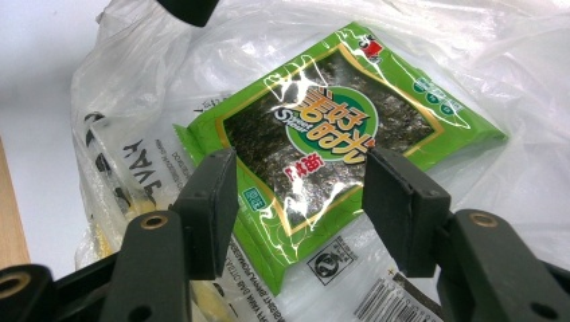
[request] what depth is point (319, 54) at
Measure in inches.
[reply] 7.3 inches
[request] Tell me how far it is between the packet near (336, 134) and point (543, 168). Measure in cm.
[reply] 10.5 centimetres
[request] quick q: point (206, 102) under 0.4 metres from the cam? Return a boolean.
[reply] true
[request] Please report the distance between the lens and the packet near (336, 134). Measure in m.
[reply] 0.160 metres
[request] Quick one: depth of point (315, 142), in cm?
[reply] 16.0 centimetres
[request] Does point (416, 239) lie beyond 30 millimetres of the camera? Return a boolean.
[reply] true
